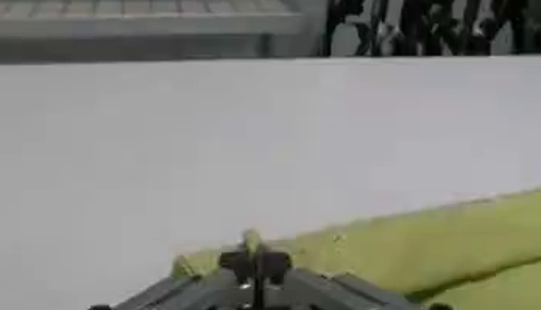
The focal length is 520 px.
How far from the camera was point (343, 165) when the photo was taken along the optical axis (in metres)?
0.391

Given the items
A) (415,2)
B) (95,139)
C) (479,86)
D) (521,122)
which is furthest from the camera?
(415,2)

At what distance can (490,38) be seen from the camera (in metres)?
1.441

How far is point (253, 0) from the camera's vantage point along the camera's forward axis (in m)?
1.136

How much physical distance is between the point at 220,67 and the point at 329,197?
0.255 meters

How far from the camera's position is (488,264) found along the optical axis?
0.981 feet

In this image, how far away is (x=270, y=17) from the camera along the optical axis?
99.5cm

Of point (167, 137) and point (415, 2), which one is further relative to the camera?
point (415, 2)

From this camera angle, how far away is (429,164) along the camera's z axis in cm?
40.5

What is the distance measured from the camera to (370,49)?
124.4 cm

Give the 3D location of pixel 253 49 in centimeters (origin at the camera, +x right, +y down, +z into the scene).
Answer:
(-4.9, -28.7, 138.3)

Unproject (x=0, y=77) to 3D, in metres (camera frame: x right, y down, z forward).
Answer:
(-0.271, -0.078, 0.491)

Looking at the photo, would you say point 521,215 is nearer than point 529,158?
Yes

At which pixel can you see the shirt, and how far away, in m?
[535, 278], 0.295 m

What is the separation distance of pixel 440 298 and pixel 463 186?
12.5 cm

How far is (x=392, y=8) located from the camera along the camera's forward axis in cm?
116.7

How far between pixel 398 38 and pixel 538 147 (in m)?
0.772

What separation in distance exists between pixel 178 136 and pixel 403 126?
0.643ft
